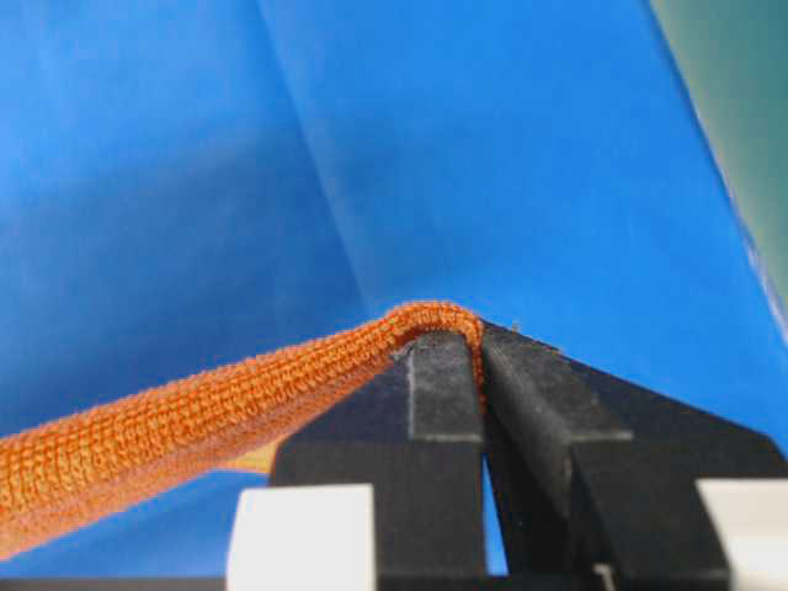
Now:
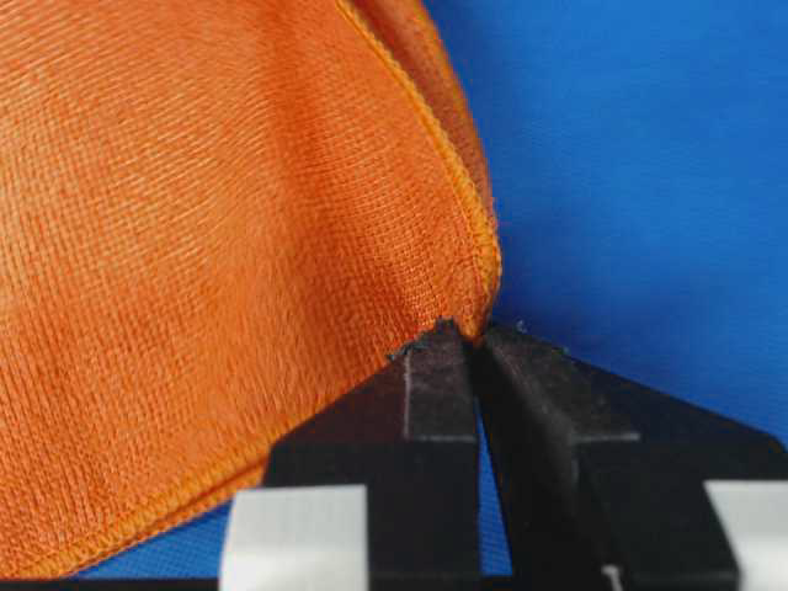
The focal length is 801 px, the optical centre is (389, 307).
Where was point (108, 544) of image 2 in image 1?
out of view
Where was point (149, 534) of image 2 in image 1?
out of view
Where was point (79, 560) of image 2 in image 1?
out of view
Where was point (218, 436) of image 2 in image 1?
out of view
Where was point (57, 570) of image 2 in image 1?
out of view
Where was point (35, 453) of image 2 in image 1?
out of view
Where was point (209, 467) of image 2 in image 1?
out of view
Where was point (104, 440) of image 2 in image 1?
out of view
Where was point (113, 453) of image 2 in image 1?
out of view
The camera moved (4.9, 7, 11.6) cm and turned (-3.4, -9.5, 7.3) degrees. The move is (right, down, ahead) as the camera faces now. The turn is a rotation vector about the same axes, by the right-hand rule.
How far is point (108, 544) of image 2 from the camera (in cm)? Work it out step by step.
Match in image 1: out of view, so can't triangulate
Estimated depth: about 16.4 cm
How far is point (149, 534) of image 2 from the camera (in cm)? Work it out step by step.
Match in image 1: out of view, so can't triangulate
Estimated depth: about 16.5 cm
